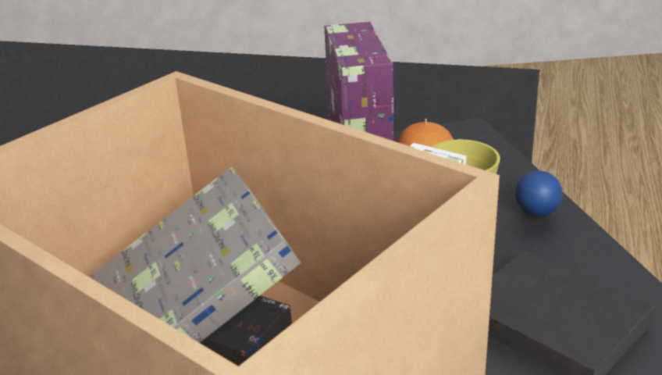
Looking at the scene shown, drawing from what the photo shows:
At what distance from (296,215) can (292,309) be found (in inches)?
4.19

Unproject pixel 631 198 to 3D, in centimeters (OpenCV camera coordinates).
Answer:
(94.1, 3.3, 249.4)

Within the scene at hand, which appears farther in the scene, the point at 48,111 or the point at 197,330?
the point at 48,111

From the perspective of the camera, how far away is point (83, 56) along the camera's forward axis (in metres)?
1.556

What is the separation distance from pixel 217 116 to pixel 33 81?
0.754 m

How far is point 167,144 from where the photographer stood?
0.883m

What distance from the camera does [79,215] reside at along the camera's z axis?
0.818 m

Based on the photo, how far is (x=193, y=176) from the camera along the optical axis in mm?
922

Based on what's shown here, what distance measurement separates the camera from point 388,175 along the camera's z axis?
2.351ft

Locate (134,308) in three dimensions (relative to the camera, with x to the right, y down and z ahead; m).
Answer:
(-0.129, 0.080, 0.525)

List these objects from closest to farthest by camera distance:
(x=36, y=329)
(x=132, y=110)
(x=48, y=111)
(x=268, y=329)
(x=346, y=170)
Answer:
(x=36, y=329) < (x=268, y=329) < (x=346, y=170) < (x=132, y=110) < (x=48, y=111)

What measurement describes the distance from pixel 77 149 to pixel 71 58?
824 mm

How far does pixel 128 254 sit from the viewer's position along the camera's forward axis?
794 millimetres

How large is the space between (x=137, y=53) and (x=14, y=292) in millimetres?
997

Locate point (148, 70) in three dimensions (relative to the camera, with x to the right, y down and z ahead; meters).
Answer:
(-0.338, -0.216, 1.477)

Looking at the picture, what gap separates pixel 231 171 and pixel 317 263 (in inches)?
5.26

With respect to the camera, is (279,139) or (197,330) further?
(279,139)

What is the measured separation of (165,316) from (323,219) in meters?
0.202

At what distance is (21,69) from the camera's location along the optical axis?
1.513 metres

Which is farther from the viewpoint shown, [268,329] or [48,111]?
[48,111]

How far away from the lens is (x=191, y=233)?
2.476ft

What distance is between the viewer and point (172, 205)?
917mm

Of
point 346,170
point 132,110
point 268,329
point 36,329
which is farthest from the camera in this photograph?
point 132,110
